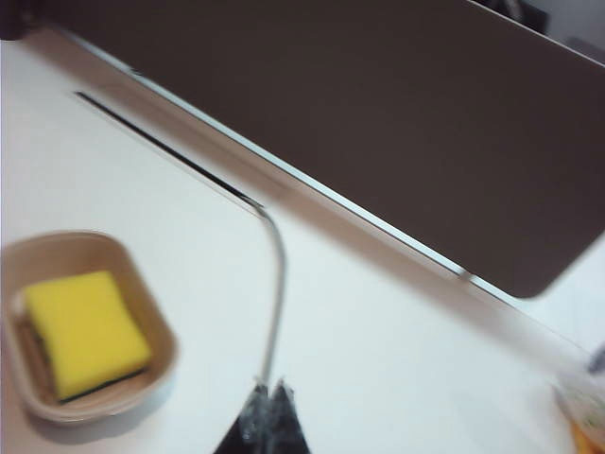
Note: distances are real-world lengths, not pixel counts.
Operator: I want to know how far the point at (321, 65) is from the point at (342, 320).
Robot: about 35.2cm
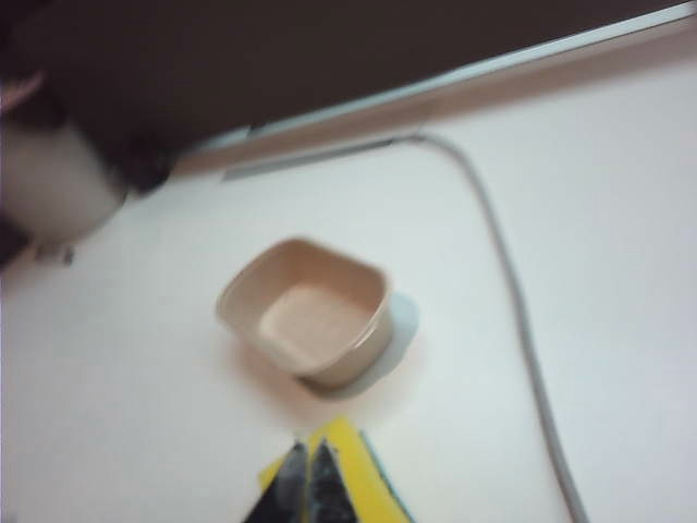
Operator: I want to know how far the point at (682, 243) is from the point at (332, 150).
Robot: about 47.4cm
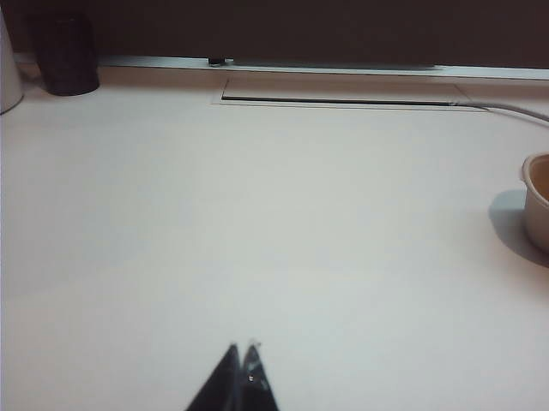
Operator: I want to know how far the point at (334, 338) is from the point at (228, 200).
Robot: about 16.5cm
